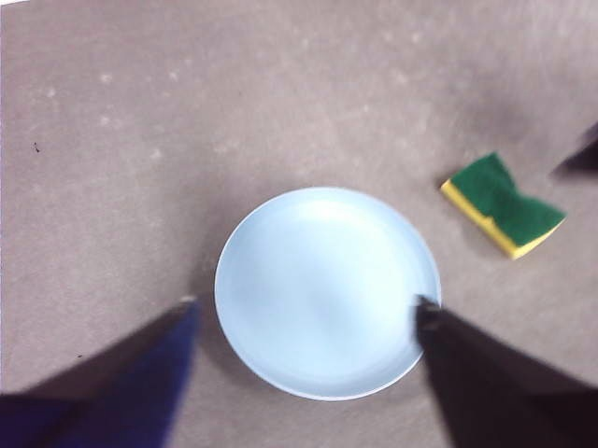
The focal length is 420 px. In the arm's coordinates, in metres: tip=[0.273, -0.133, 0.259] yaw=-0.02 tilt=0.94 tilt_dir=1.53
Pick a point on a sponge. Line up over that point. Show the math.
Sponge: at (516, 219)
Where the gripper would land: (299, 429)
Gap right in the image ≈ 0.208 m
Gap up in the image ≈ 0.176 m
Image right, in the arm's axes = (cos(yaw), sin(yaw)) = (cos(-0.02), sin(-0.02)) = (1.000, -0.020)
Image up, in the arm's axes = (-sin(yaw), cos(yaw)) = (0.020, 1.000)
Move = gap right × image right + gap up × image up = 0.208 × (1.000, -0.020) + 0.176 × (0.020, 1.000) = (0.212, 0.172) m
Goal = tip + move = (0.273, -0.133) + (0.212, 0.172) = (0.485, 0.039) m
Length of the move = √(0.212² + 0.172²) = 0.273 m
Already lined up (within 0.02 m)? 0.273 ≥ 0.02, so no
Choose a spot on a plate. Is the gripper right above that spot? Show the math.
Plate: at (322, 271)
Where the gripper would land: (299, 429)
Gap right in the image ≈ 0.022 m
Gap up in the image ≈ 0.135 m
Image right, in the arm's axes = (cos(yaw), sin(yaw)) = (cos(-0.02), sin(-0.02)) = (1.000, -0.020)
Image up, in the arm's axes = (-sin(yaw), cos(yaw)) = (0.020, 1.000)
Move = gap right × image right + gap up × image up = 0.022 × (1.000, -0.020) + 0.135 × (0.020, 1.000) = (0.025, 0.135) m
Goal = tip + move = (0.273, -0.133) + (0.025, 0.135) = (0.298, 0.002) m
Length of the move = √(0.025² + 0.135²) = 0.137 m
Lined up (within 0.02 m)? 0.137 ≥ 0.02, so no
